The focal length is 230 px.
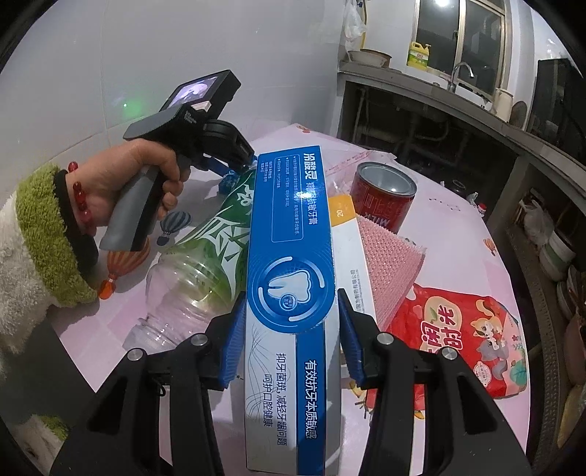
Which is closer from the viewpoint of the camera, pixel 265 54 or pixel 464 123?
pixel 265 54

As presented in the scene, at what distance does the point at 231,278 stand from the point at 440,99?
1.206 m

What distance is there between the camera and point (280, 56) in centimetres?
45.2

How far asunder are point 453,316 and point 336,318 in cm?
19.1

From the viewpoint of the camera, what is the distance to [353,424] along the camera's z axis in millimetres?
121

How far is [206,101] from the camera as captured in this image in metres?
0.171

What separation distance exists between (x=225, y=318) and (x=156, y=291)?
82mm

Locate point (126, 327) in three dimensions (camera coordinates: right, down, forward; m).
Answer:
(-0.150, 0.076, 0.154)

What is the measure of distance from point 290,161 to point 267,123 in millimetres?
516

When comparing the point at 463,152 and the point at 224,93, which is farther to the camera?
the point at 463,152

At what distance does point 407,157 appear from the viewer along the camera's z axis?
1301 mm

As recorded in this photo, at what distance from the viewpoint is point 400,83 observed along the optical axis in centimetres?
80.5

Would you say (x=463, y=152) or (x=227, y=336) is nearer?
(x=227, y=336)

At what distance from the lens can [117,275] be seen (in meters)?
0.188

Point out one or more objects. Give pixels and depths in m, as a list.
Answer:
- yellow-white box (348,253): 0.158 m
- green-labelled plastic bottle (205,249): 0.151 m
- long blue toothpaste box (289,234): 0.122 m
- red snack bag (465,330): 0.177 m
- red can (381,198): 0.201 m

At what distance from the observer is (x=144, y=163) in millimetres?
151

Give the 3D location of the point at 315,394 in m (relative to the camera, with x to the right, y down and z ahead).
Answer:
(0.010, 0.068, 0.084)

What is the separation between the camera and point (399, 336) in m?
0.178
